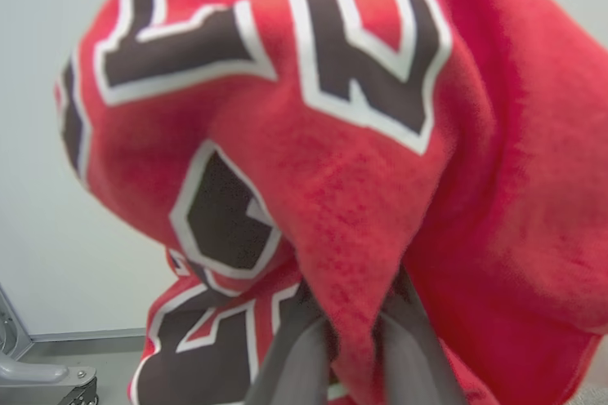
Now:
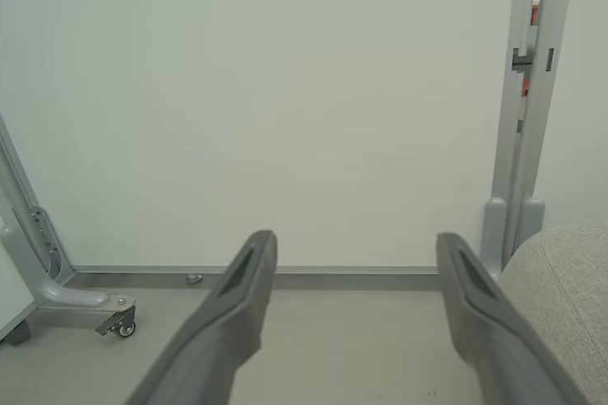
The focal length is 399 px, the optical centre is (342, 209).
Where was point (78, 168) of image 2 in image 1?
[28, 232]
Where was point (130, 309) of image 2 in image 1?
[91, 382]
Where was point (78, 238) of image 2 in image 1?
[34, 306]
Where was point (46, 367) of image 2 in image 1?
out of view
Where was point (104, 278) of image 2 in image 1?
[66, 346]
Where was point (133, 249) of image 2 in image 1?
[94, 312]
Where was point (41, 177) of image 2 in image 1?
out of view
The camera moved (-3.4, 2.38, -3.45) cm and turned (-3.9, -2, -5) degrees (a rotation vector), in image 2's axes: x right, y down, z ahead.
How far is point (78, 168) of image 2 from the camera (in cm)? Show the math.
In image 1: (28, 232)
Lens distortion: too large to triangulate
Estimated depth ≈ 76.7 cm
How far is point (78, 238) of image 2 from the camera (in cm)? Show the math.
In image 1: (34, 306)
Lens distortion: too large to triangulate
Estimated depth ≈ 84.8 cm
